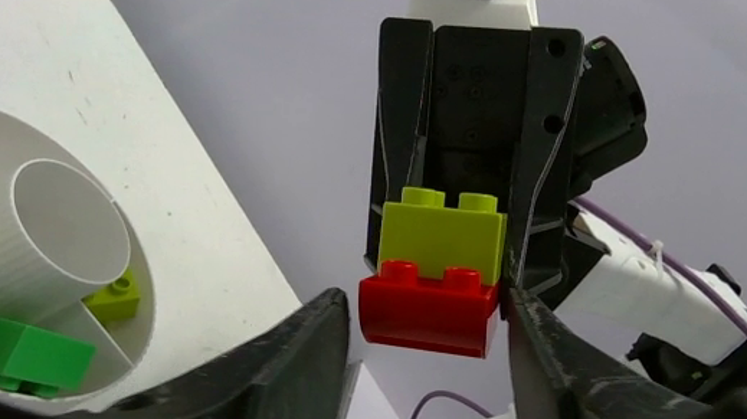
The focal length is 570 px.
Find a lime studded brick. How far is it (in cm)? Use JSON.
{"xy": [431, 235], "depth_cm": 14.7}
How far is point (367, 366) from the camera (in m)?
0.851
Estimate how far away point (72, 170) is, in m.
0.265
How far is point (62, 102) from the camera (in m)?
0.472
